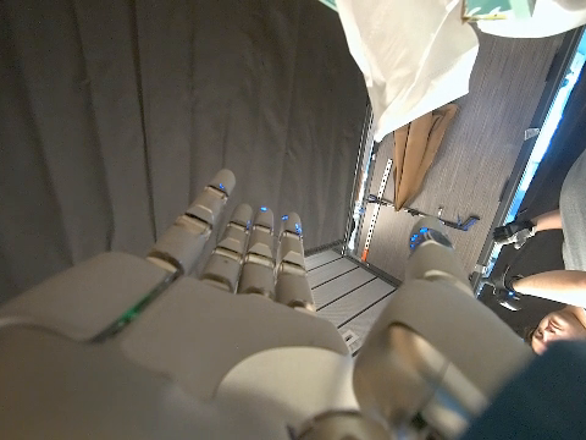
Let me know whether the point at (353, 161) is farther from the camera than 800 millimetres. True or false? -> True
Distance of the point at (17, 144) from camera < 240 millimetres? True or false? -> False
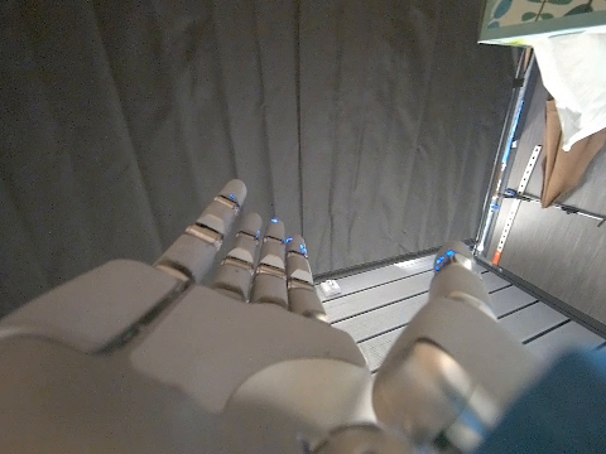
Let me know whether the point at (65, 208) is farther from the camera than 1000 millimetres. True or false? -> False
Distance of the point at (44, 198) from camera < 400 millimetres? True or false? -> False
